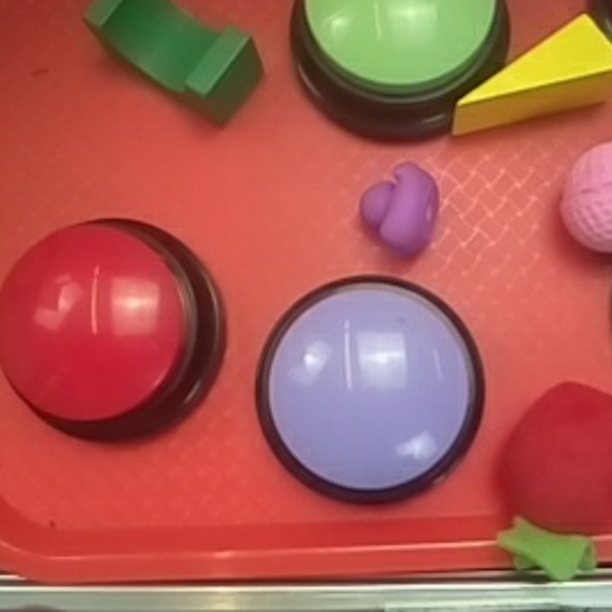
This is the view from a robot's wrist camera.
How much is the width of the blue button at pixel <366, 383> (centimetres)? 8 centimetres
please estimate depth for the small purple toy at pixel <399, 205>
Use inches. 11 inches
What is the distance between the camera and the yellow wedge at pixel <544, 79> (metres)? 0.28 metres
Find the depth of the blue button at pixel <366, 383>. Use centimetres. 27 centimetres
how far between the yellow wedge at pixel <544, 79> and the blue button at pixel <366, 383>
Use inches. 5 inches
